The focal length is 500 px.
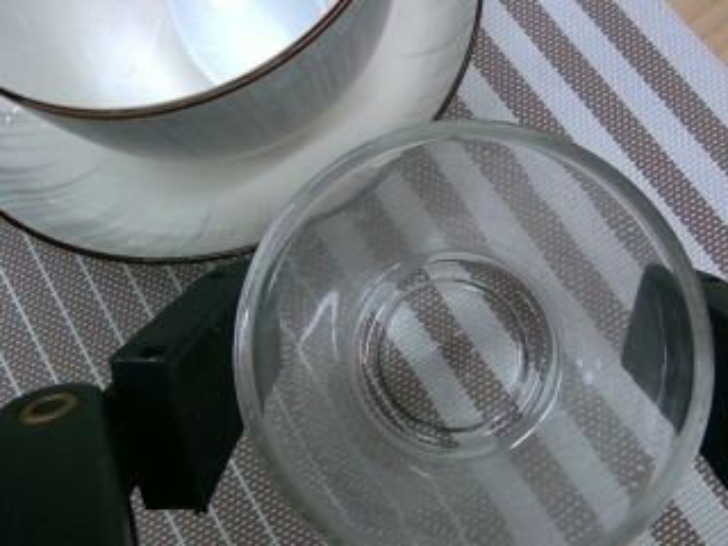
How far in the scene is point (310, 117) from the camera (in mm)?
131

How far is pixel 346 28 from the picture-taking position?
0.359 ft

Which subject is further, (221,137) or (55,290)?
(55,290)

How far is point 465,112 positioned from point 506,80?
1.9 cm

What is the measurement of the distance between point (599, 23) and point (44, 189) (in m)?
0.20

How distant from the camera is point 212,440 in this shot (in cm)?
7.9

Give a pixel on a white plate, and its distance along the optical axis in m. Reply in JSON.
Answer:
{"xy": [98, 194], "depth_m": 0.178}

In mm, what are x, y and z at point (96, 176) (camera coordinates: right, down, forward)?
(-92, -34, 180)

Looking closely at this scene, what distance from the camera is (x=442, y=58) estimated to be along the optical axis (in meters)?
0.16

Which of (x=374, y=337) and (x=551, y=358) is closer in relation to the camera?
(x=551, y=358)

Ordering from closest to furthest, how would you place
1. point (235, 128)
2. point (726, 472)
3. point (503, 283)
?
point (726, 472), point (235, 128), point (503, 283)

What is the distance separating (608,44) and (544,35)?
0.075 feet

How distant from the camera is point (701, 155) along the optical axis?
0.16 m

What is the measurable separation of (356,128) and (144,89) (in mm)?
77

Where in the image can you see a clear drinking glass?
[462, 342]

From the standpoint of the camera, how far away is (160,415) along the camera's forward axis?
0.07 metres

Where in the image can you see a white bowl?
[98, 58]

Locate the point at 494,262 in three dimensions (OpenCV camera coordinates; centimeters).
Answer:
(3.7, -0.3, 13.8)

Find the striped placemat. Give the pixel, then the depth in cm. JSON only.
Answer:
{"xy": [654, 137], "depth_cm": 16.0}

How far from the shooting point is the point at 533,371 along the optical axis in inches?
5.60

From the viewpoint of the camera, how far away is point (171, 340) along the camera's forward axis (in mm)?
74
